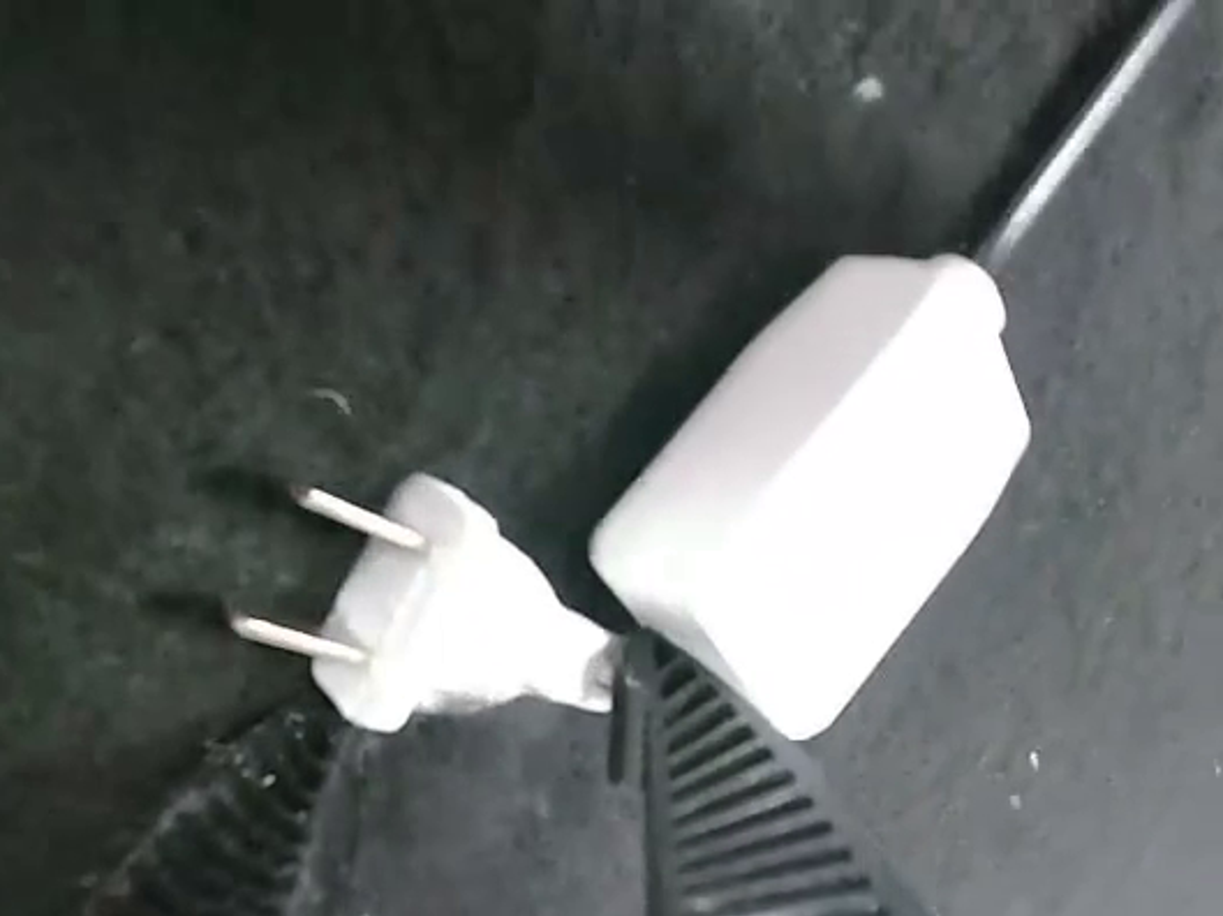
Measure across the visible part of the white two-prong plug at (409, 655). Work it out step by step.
Actual size ≈ 2.4 cm
Edges: (355, 723), (503, 539)
Apparent size = √((503 - 355)² + (723 - 539)²) = 236 px
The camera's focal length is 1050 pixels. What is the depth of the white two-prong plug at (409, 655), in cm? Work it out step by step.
Depth = focal length · actual size / apparent size = 1050 · 2.4 / 236 = 10.7 cm
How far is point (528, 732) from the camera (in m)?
0.132
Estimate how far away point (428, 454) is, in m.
0.107
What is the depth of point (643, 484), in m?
0.114
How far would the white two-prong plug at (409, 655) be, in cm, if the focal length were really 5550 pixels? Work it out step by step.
Depth = focal length · actual size / apparent size = 5550 · 2.4 / 236 = 56.4 cm
